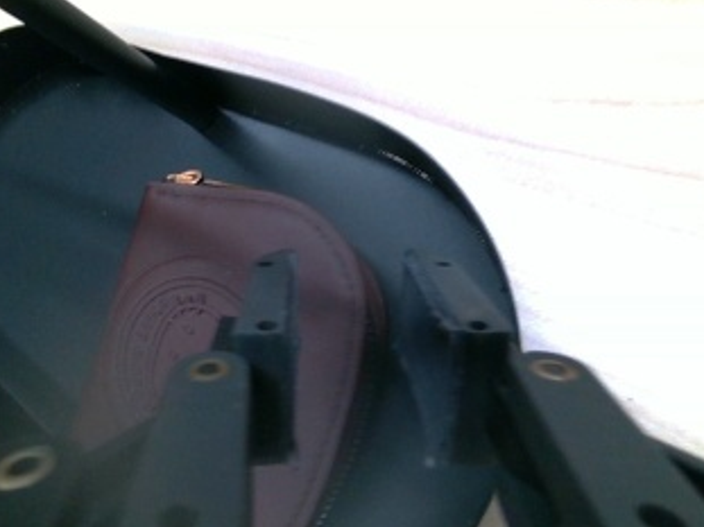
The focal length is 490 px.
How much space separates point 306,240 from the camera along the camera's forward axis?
12.0 centimetres

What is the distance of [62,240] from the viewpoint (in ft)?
0.680

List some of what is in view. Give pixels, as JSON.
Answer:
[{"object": "pouch", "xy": [202, 331]}]

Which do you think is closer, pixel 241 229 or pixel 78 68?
pixel 241 229

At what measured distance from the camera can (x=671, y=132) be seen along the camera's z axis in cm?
13.4

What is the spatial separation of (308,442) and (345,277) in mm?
36

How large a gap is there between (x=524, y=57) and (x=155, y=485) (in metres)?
0.151

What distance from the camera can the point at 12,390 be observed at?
201mm

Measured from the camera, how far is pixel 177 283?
5.48 inches

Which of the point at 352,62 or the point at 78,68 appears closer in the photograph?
the point at 352,62

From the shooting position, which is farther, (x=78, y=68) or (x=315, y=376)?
(x=78, y=68)

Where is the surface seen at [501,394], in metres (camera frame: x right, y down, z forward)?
(0.022, 0.019, 0.075)

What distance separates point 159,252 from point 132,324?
0.023 metres

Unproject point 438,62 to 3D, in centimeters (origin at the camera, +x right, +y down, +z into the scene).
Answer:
(2.7, -6.5, 16.1)

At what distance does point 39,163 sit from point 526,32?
0.216 m

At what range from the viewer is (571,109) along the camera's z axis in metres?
0.144

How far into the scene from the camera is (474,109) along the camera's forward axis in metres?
0.154

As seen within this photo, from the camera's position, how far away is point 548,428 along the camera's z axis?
6.0cm
